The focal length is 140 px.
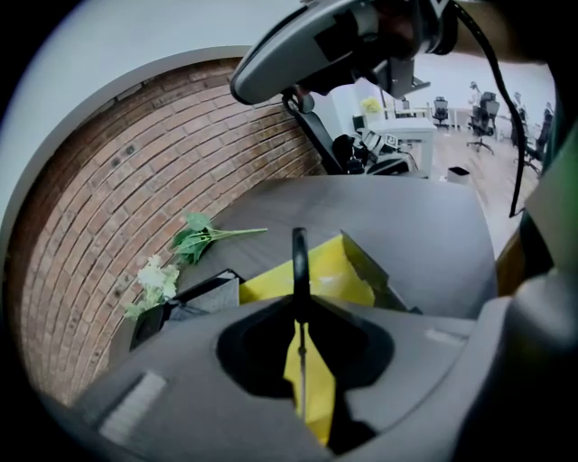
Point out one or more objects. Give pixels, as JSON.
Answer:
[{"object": "scissors", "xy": [299, 263]}]

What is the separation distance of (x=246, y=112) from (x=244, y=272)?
29.67 inches

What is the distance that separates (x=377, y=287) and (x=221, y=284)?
0.622ft

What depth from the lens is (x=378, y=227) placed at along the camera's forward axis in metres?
0.210

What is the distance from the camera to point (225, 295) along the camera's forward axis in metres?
0.143

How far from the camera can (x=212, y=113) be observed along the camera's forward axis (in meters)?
0.440

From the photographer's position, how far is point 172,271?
30.9cm

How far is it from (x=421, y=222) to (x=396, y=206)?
0.060m

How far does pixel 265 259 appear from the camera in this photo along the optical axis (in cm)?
25.8

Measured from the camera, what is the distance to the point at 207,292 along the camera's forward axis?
0.157 meters

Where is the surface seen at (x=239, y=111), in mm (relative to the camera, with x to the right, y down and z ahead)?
(-269, -586, 519)

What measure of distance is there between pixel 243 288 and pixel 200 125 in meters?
0.671

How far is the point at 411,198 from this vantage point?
22.3cm

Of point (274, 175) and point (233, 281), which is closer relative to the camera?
point (233, 281)

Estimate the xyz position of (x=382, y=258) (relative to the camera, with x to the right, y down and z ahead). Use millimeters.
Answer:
(123, 40, 170)

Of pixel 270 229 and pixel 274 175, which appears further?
pixel 274 175

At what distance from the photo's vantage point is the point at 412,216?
0.195 m

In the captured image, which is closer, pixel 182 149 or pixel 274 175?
pixel 182 149
